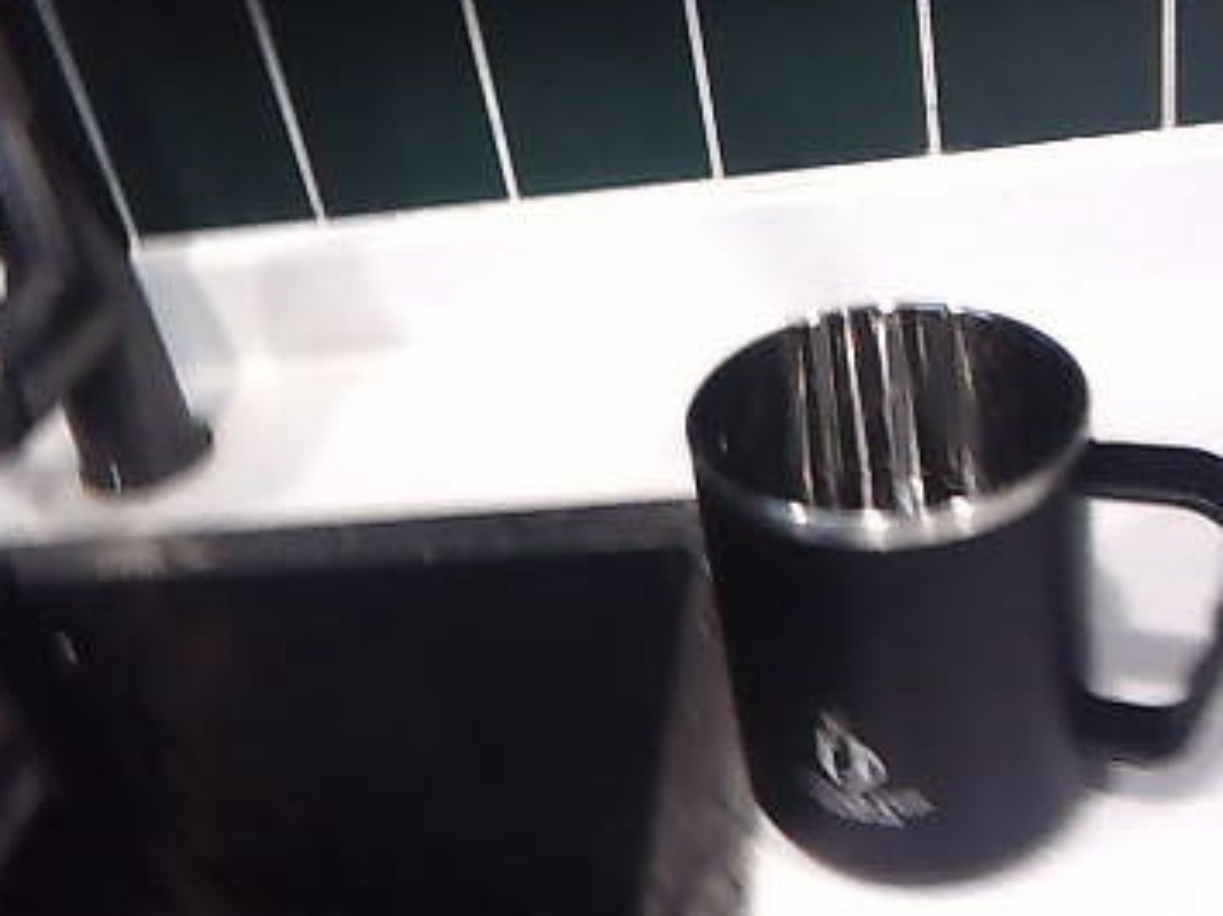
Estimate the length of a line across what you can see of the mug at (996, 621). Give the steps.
Physical size ≈ 12.2 cm
Edges: (940, 309), (1037, 841)
Size in pixels = √((1037 - 940)² + (841 - 309)²) = 541 px
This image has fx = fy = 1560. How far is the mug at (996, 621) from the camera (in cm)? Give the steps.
Depth = focal length · physical size / size in pixels = 1560 · 12.2 / 541 = 35.2 cm
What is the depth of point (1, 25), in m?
0.488
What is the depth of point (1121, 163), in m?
0.531
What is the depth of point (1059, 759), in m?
0.347
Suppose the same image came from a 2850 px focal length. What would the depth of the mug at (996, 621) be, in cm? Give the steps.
Depth = focal length · physical size / size in pixels = 2850 · 12.2 / 541 = 64.3 cm
